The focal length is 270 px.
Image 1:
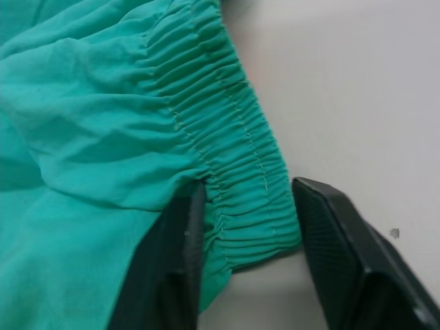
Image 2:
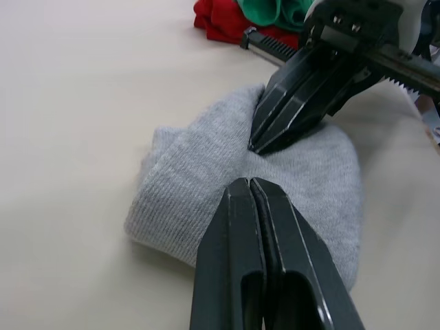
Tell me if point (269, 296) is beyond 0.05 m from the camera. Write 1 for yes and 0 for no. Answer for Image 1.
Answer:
1
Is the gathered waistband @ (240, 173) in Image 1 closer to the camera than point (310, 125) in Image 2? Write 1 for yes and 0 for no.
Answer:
1
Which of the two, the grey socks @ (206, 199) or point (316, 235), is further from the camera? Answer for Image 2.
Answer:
grey socks @ (206, 199)
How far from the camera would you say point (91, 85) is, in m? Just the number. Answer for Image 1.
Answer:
0.101
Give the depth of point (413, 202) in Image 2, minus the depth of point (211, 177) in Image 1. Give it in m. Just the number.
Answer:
0.055
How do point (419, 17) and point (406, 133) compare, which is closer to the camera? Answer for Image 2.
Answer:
point (419, 17)
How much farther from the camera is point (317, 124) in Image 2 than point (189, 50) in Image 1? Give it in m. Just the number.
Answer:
0.053
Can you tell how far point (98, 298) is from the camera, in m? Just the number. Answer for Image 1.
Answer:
0.083
